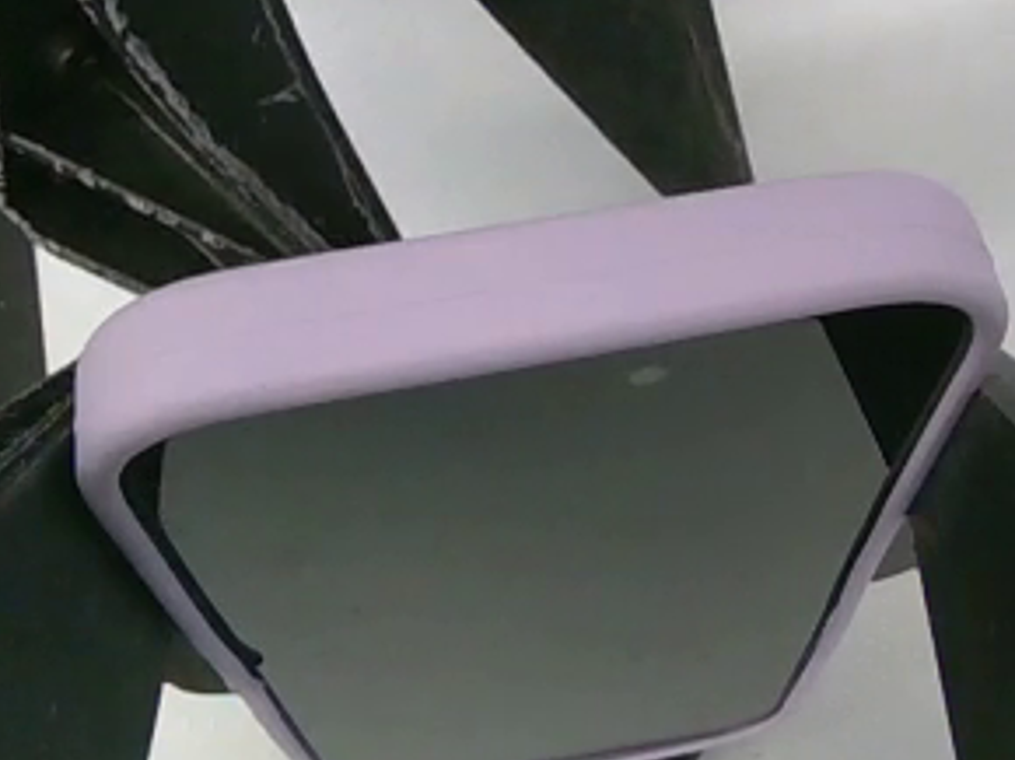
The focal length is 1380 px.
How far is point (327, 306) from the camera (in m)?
0.10
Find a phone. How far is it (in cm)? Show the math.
Pixel: (526, 502)
Endpoints: (135, 565), (947, 437)
Apparent span = sqrt((947 - 135)**2 + (565 - 437)**2) = 822 px
Physical span ~ 7.3 cm
Depth = focal length * physical span / apparent span = 1380 * 7.3 / 822 = 12.3 cm
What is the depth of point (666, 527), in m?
0.13
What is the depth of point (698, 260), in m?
0.10
